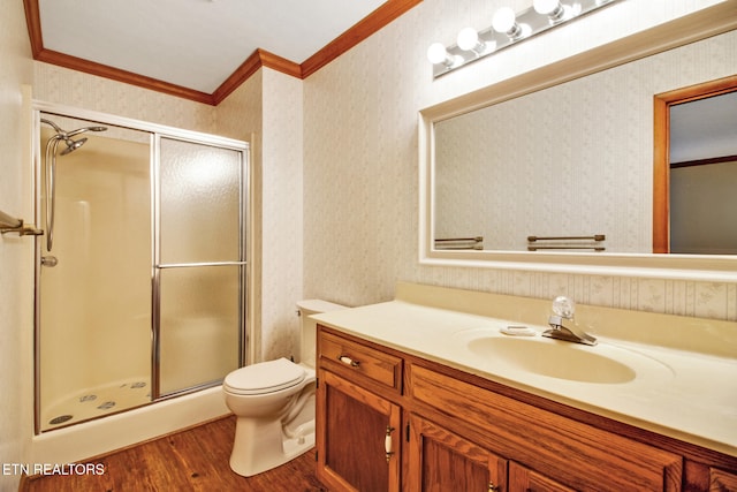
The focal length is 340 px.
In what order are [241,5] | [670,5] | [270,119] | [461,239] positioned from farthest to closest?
[270,119] > [241,5] > [461,239] > [670,5]

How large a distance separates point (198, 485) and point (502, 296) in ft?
5.31

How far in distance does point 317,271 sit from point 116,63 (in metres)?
2.09

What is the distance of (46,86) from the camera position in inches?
90.8

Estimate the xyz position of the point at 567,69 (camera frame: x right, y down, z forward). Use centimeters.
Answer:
(70, -62, 120)

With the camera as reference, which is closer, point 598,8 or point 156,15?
point 598,8

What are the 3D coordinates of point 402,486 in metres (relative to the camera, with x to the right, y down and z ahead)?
(0.10, 0.74, 1.04)

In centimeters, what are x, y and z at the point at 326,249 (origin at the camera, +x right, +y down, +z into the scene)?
(-28, 2, 229)

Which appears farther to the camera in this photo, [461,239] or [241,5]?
[241,5]

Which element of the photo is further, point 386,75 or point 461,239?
point 386,75

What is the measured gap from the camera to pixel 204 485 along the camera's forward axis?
5.15 feet

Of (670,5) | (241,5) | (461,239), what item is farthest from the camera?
(241,5)

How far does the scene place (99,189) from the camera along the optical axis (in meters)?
2.36

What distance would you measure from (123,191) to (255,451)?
1960mm

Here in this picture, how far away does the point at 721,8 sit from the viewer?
921mm

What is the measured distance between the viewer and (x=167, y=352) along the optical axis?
85.7 inches

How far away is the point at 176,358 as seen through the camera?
221cm

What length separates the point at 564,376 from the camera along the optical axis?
105cm

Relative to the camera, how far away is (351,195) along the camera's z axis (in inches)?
81.7

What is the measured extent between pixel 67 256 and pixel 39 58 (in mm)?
1338

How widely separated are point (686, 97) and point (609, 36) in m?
0.31

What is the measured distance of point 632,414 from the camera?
2.04 feet

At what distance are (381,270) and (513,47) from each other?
46.5 inches
